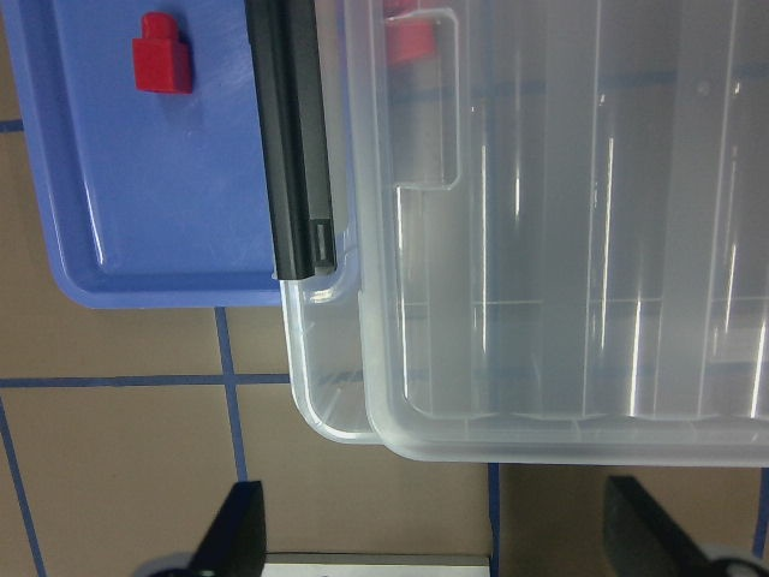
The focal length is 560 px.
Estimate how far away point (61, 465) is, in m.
0.536
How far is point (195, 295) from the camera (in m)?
0.452
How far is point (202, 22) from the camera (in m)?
0.421
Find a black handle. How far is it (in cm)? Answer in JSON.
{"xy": [293, 134], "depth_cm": 26.3}
